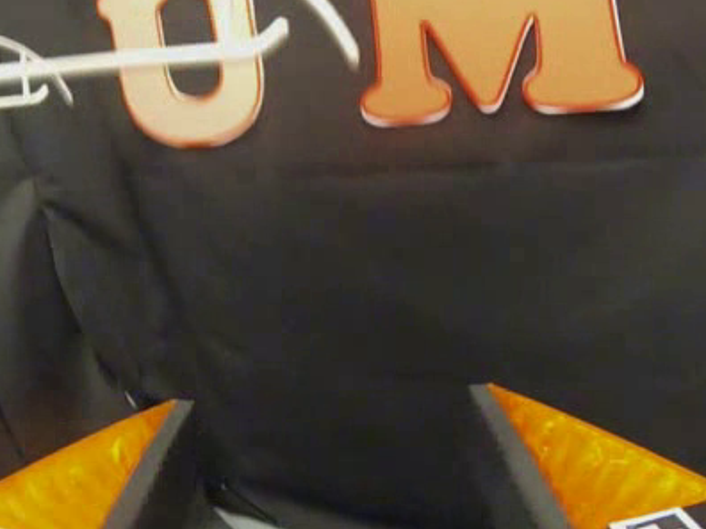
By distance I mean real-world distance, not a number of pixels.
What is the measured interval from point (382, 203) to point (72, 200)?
0.626 metres

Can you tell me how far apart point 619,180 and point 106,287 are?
3.150 feet

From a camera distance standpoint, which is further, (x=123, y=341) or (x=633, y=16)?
(x=123, y=341)

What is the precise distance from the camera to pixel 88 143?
3.112ft

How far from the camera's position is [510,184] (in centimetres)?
75.0

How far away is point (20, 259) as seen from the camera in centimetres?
99.9

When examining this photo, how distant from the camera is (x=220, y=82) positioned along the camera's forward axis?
0.819 meters

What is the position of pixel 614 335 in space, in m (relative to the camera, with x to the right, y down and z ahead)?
(0.385, 0.134, 0.781)

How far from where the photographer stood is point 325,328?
3.071 ft

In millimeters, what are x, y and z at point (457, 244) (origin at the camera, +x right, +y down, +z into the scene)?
(149, -29, 805)

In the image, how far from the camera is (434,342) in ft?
2.884

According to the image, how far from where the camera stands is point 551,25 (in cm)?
65.1

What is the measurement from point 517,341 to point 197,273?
55.6 cm

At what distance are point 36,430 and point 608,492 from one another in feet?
3.987

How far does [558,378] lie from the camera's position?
833mm

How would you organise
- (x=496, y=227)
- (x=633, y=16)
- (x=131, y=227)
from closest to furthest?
(x=633, y=16)
(x=496, y=227)
(x=131, y=227)

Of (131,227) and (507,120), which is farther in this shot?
(131,227)

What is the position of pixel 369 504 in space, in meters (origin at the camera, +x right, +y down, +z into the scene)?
(0.042, 0.573, 1.091)

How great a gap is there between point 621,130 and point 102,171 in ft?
2.868

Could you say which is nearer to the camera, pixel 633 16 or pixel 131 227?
pixel 633 16

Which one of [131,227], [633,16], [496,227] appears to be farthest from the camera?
[131,227]

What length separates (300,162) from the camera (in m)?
0.834

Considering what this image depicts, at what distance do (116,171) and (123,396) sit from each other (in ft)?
1.933
